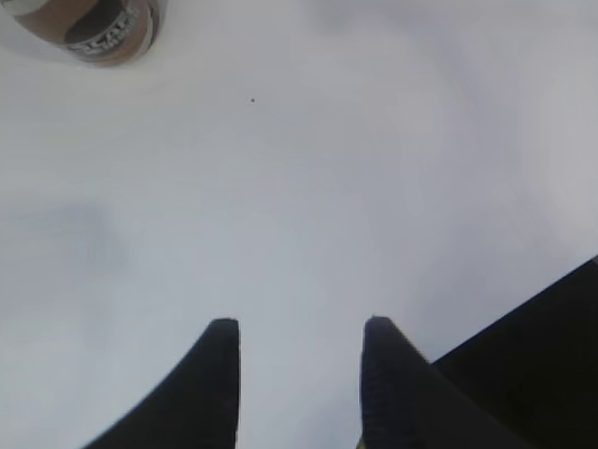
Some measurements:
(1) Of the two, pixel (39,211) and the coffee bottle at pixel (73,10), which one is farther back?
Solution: pixel (39,211)
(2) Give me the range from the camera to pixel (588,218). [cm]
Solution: approximately 33 cm
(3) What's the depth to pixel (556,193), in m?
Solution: approximately 0.33 m
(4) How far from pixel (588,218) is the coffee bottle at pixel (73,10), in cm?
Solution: approximately 30 cm
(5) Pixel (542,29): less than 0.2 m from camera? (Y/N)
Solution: N
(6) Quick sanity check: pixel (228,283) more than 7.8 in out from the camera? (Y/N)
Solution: Y
